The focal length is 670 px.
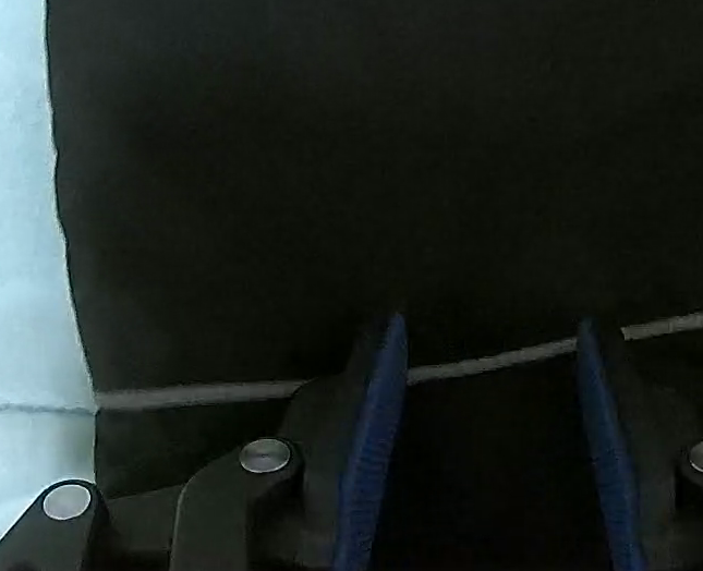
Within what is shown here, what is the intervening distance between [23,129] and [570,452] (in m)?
0.136

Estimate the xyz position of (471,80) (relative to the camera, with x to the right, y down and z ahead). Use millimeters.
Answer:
(21, -36, 113)

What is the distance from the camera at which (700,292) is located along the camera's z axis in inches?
4.32

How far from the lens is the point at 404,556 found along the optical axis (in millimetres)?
109

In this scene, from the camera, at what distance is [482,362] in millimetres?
113

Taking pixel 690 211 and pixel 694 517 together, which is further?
pixel 690 211

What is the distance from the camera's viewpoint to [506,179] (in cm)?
11.4

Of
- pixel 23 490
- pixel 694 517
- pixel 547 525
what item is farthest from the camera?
pixel 23 490

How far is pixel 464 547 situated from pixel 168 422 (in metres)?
0.055

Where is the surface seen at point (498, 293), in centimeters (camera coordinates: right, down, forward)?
(2.5, 0.2, 11.4)

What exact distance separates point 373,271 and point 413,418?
0.026 m

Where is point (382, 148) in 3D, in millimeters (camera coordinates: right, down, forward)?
(5, -24, 115)

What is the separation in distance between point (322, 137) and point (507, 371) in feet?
0.168

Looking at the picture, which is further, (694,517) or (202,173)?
(202,173)

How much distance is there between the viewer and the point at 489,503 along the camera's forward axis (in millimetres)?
109

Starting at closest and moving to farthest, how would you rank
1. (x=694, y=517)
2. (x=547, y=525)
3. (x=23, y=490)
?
1. (x=694, y=517)
2. (x=547, y=525)
3. (x=23, y=490)

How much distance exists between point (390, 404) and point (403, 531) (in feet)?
0.082

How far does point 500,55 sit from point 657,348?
60 millimetres

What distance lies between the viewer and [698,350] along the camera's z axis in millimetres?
109

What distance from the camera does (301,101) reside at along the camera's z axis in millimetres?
115

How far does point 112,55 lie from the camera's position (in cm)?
11.8

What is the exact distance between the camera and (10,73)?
5.78 inches
